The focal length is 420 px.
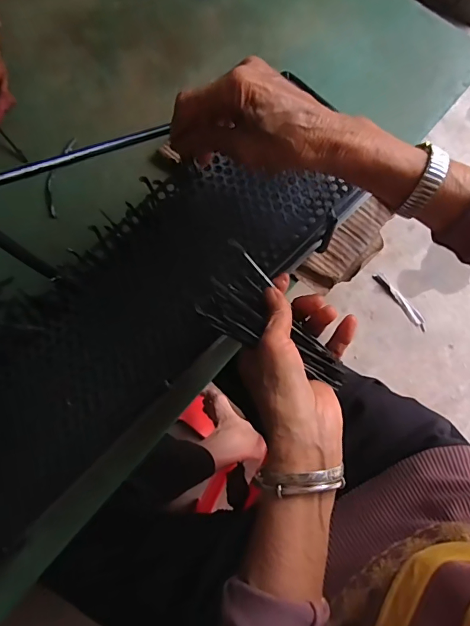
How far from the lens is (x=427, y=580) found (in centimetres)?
27.6

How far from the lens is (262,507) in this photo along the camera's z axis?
0.925 ft

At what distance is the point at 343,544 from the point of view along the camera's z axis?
0.385 m

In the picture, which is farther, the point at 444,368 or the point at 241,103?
the point at 444,368

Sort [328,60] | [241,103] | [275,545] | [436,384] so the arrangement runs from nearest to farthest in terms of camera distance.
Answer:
1. [275,545]
2. [241,103]
3. [328,60]
4. [436,384]

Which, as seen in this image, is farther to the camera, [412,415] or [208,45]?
[208,45]

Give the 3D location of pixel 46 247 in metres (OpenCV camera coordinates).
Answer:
(-0.219, -0.077, 0.492)

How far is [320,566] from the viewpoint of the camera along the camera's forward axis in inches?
11.05

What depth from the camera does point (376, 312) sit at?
1077 mm

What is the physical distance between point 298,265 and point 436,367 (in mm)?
753

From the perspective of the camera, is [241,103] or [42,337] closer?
[241,103]

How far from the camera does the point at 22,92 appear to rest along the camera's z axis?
1.729 feet

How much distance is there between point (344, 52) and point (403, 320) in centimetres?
69.7

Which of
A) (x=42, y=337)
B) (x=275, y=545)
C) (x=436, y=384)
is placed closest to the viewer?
(x=275, y=545)

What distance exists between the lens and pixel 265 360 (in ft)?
1.006

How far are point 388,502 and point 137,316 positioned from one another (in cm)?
29.5

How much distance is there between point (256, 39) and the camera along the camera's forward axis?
54.6 centimetres

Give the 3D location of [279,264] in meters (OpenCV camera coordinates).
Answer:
(0.043, -0.047, 0.409)

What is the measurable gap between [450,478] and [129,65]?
59.3cm

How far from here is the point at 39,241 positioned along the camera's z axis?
1.599 feet

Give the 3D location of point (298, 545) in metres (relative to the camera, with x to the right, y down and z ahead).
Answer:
(0.040, 0.148, 0.269)

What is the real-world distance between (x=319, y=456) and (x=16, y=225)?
1.325 feet

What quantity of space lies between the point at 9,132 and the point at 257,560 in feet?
1.741
